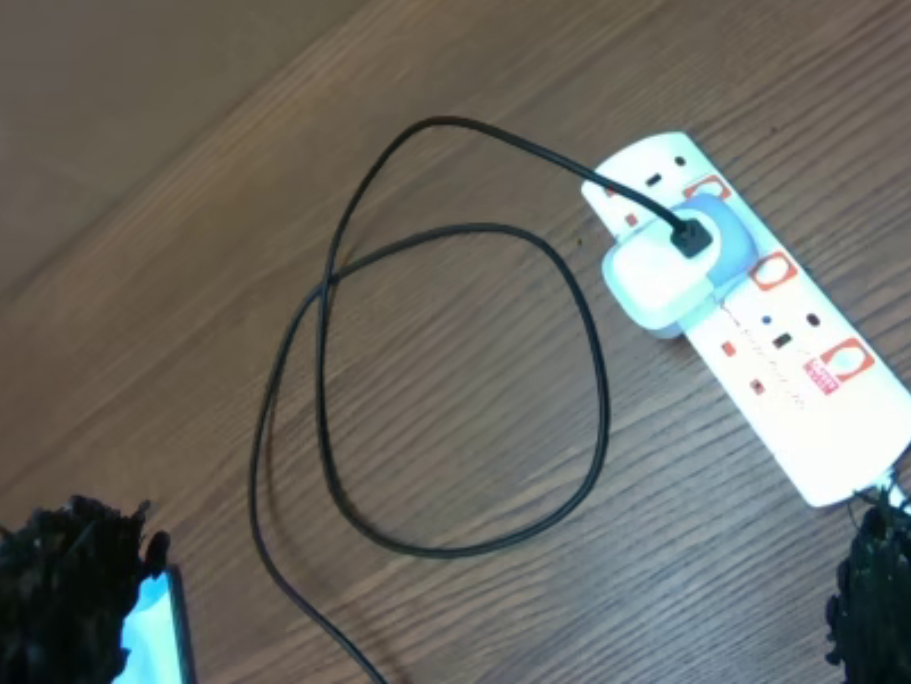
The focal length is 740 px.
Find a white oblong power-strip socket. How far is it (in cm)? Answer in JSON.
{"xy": [818, 396], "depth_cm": 33.2}
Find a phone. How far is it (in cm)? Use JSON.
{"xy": [153, 628], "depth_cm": 46.5}
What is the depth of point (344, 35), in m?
0.565
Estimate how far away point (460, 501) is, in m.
0.417
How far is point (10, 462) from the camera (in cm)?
57.9
